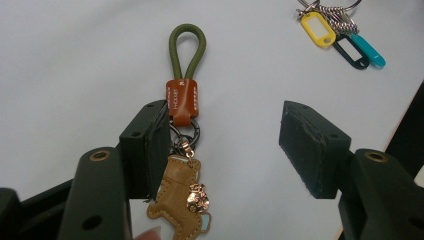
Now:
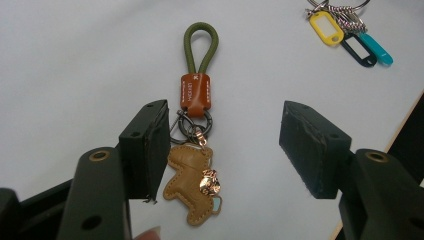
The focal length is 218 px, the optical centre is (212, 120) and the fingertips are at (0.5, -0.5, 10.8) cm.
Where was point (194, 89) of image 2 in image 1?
[180, 96]
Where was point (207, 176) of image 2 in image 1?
[195, 191]
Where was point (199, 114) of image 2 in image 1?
[186, 123]
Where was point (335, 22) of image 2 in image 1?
[327, 23]
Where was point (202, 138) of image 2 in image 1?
[189, 149]
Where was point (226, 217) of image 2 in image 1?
[216, 232]
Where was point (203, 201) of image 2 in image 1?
[191, 219]
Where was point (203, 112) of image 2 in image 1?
[190, 121]
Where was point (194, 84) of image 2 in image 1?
[180, 91]
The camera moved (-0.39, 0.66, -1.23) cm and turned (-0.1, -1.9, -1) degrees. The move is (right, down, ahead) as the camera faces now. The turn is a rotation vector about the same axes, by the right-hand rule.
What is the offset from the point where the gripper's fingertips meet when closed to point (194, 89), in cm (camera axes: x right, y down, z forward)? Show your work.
Match in image 1: (180, 96)
Lens distortion: small
Without the rotation = (180, 96) rotated by (0.1, 1.9, 1) degrees = (188, 95)
Disparity in x = 188 - 194 = -6 px, too small to triangulate
Depth by eye: about 18.4 cm
Right of the camera = (x - centre x) * depth / focal length = (194 - 212) * 18.4 / 218 = -1.5 cm
Down from the camera = (y - centre y) * depth / focal length = (89 - 120) * 18.4 / 218 = -2.6 cm
From the fingertips = (right, down, depth) - fingertips = (-1.5, -2.6, 18.4) - (0.5, -0.5, 10.8) = (-2.0, -2.1, 7.6) cm
Between the fingers? no
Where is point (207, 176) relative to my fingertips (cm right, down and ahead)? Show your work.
Match in image 1: (195, 191)
Lens distortion: small
Without the rotation = (195, 191) rotated by (0.1, 1.9, 1) degrees = (201, 190)
Disparity in y = 190 - 176 = 14 px
Pixels from centre = 190 - 120 = 70 px
Depth = (focal length * move down - pixels from centre * move ahead) / disparity = (218 * 0.66 - 70 * (-1.23)) / 14 = (143.88 - (-86.1)) / 14 = 229.98 / 14 = 16.4 cm
Right of the camera = (x - centre x) * depth / focal length = (207 - 212) * 16.4 / 218 = -0.4 cm
Down from the camera = (y - centre y) * depth / focal length = (176 - 120) * 16.4 / 218 = 4.2 cm
From the fingertips = (right, down, depth) - fingertips = (-0.4, 4.2, 16.4) - (0.5, -0.5, 10.8) = (-0.9, 4.7, 5.6) cm
Between the fingers? no
